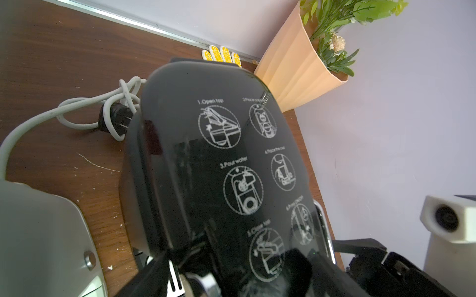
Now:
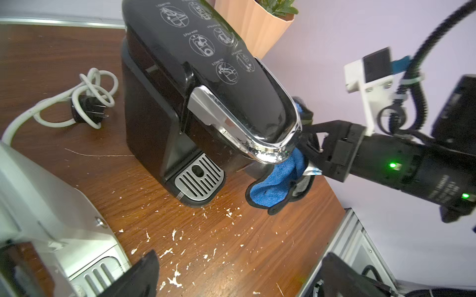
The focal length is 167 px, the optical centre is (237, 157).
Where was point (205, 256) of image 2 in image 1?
out of view
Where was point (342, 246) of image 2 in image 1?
out of view
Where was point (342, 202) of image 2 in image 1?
hidden
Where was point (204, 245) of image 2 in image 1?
out of view
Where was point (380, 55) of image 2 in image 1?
moved
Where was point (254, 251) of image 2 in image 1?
out of view
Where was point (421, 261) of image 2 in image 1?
out of view
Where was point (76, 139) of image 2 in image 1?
[94, 146]
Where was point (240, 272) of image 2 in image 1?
out of view
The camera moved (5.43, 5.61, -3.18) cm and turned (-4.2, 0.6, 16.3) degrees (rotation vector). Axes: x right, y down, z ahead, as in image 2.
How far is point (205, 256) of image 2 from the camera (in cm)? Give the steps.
In image 1: out of view, so can't triangulate
Depth by eye ≈ 31.2 cm
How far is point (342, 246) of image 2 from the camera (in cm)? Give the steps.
In image 1: out of view, so can't triangulate
Depth by eye ≈ 49.7 cm
